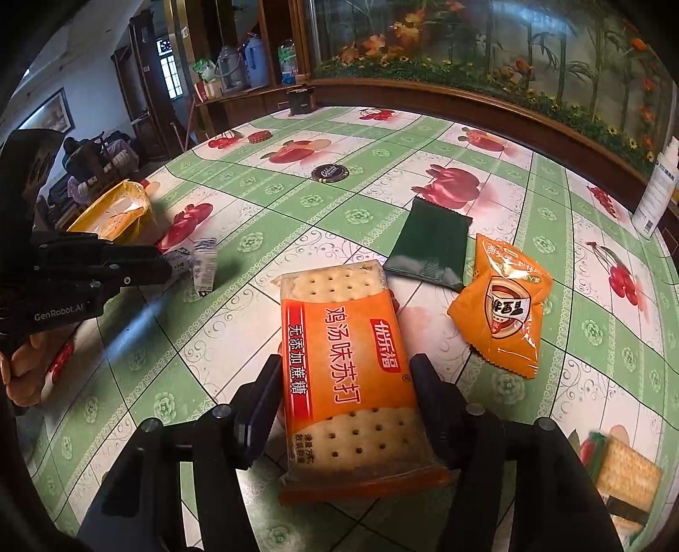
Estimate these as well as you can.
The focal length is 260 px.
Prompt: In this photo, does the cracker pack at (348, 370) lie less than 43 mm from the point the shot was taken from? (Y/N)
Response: N

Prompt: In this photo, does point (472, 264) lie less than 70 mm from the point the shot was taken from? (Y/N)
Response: N

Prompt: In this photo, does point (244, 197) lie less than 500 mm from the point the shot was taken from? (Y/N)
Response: Y

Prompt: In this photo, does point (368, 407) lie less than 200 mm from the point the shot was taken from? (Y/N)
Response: Y

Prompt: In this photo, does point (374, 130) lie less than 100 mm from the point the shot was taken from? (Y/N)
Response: N

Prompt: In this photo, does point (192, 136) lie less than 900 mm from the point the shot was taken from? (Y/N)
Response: N

